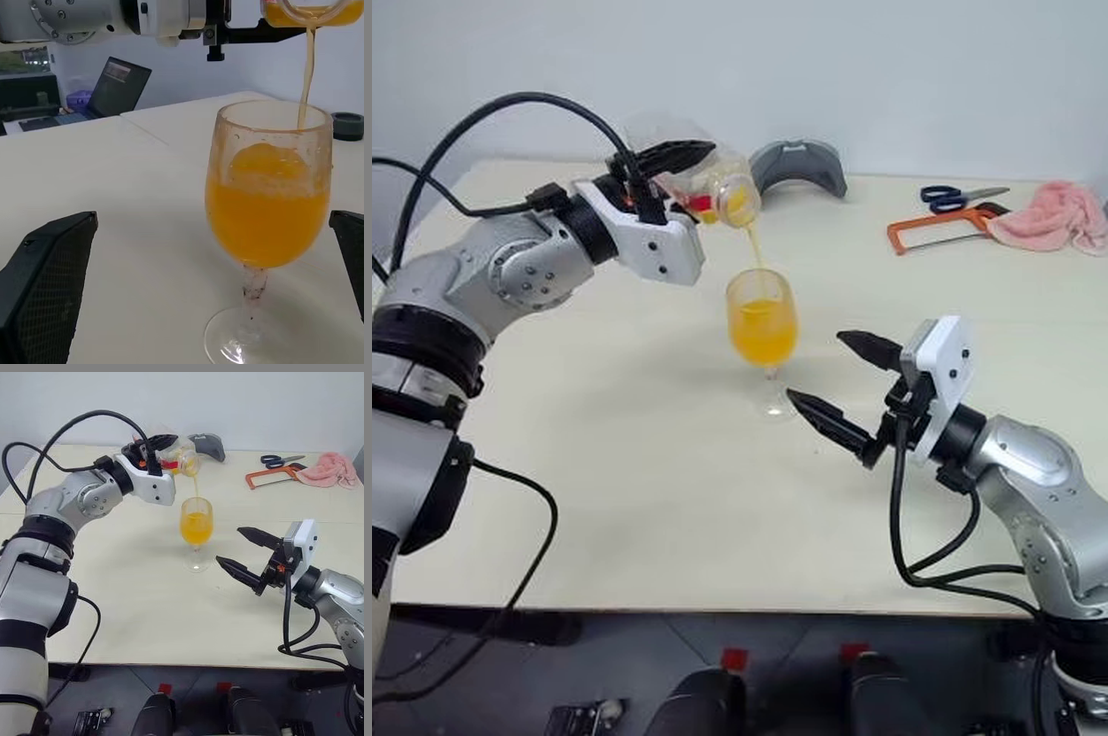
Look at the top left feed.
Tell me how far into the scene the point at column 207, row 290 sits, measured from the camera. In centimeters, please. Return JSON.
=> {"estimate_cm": 30.0}
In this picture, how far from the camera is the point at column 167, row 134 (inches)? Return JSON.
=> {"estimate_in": 26.0}
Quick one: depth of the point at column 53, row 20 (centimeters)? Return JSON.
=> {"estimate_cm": 24.2}
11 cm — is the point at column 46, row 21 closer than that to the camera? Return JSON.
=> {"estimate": false}
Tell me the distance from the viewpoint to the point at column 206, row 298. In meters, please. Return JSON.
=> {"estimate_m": 0.290}
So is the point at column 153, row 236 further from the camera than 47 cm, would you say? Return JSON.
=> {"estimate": false}
